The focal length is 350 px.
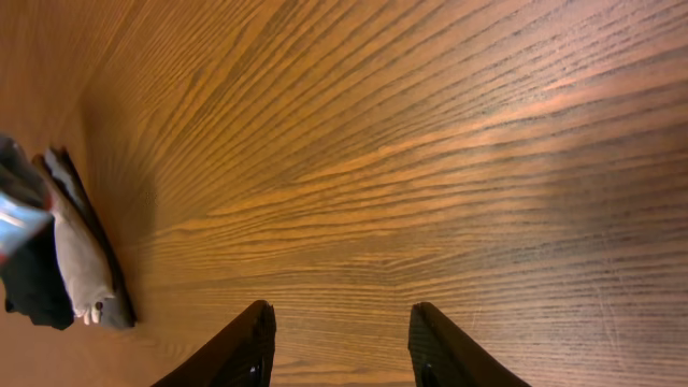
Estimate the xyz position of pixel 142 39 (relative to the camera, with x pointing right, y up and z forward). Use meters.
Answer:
(-0.194, 0.150, 0.339)

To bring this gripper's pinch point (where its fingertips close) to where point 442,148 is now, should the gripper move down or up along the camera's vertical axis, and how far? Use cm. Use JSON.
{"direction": "up", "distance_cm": 5.9}

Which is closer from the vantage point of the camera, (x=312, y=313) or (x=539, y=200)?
(x=539, y=200)

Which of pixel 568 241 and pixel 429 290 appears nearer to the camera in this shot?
pixel 568 241

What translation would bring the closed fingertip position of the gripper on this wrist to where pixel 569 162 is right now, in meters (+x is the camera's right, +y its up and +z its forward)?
(0.106, 0.048, 0.065)

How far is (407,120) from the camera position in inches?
7.91

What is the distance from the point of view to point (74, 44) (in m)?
0.431

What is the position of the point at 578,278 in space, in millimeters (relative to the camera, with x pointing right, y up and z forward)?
(118, -43, 171)

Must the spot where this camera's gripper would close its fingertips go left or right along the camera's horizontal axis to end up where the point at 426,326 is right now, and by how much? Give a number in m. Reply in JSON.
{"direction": "right", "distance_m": 0.020}

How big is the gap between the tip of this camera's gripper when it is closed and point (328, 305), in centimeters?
20.3

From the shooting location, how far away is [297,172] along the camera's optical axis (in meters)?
0.265

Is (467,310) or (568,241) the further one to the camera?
(467,310)

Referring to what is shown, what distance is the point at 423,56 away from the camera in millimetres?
185

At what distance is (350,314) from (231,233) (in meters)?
0.145

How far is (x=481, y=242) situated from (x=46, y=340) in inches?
41.94

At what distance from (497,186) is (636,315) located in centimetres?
8.5

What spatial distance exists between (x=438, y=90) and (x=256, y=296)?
26.4 cm

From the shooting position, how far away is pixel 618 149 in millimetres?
148

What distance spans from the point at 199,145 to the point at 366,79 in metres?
0.196

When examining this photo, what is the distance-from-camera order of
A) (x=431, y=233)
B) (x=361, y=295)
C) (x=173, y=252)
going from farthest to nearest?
(x=173, y=252) > (x=361, y=295) > (x=431, y=233)

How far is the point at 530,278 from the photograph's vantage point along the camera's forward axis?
0.185m

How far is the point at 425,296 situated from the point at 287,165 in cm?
13.7

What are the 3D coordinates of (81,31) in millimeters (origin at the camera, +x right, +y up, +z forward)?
(-310, 191, 412)

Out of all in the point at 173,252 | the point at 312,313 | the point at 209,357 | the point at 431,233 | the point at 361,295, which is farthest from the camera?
the point at 173,252

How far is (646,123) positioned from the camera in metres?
0.140

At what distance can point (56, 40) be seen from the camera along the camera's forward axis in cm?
46.1

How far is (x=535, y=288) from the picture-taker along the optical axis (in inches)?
7.28
